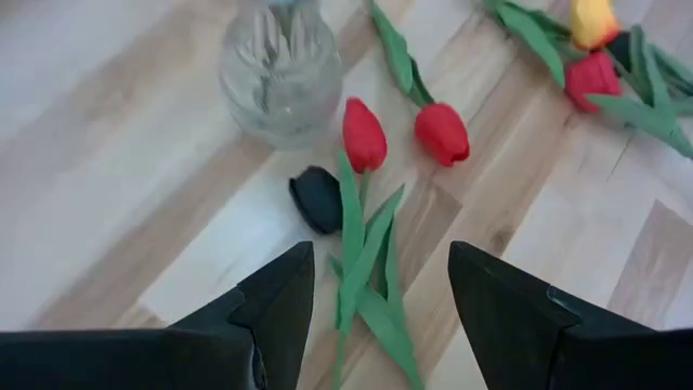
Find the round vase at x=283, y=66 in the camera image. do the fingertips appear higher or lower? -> Lower
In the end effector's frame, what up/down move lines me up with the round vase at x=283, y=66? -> 57 mm up
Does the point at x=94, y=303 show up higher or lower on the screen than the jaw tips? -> Lower
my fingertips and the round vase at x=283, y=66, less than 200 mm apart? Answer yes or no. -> Yes
